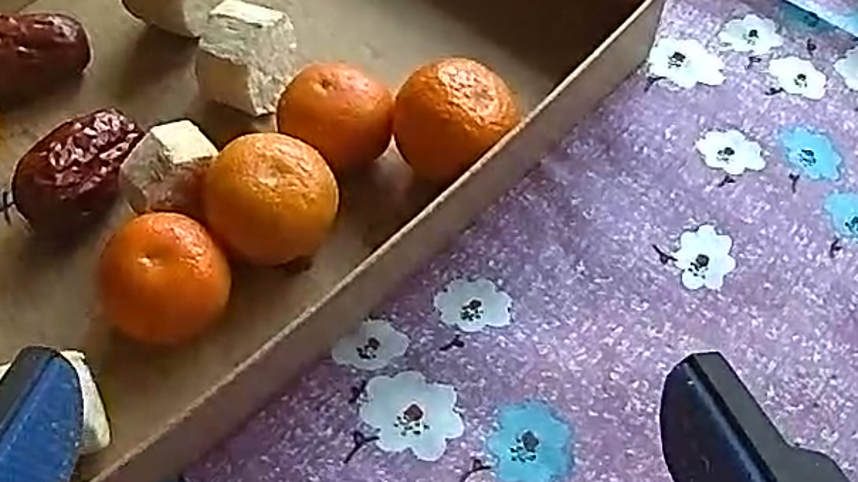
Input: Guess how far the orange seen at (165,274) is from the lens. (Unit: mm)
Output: around 210 millimetres
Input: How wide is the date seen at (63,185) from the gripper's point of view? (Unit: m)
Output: around 0.028 metres
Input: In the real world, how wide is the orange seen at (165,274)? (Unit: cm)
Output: around 3.4 centimetres
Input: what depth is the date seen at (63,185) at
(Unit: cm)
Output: around 23.5 centimetres
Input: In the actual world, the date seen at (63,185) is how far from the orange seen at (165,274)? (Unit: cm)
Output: around 4.8 centimetres
